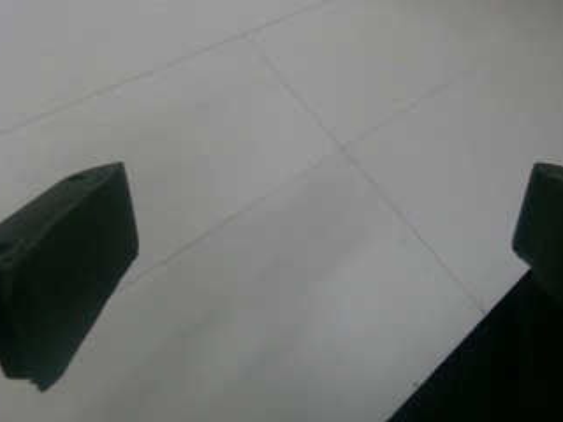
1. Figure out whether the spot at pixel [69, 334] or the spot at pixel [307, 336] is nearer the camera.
spot at pixel [69, 334]
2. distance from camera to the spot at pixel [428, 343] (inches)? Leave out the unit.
6.6
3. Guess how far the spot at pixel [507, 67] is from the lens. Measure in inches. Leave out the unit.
9.8
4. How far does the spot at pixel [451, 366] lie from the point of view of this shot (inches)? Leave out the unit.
6.5
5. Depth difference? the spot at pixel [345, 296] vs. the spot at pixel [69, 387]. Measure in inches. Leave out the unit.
1.2
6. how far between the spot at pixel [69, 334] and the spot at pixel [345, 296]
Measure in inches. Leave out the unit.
4.9
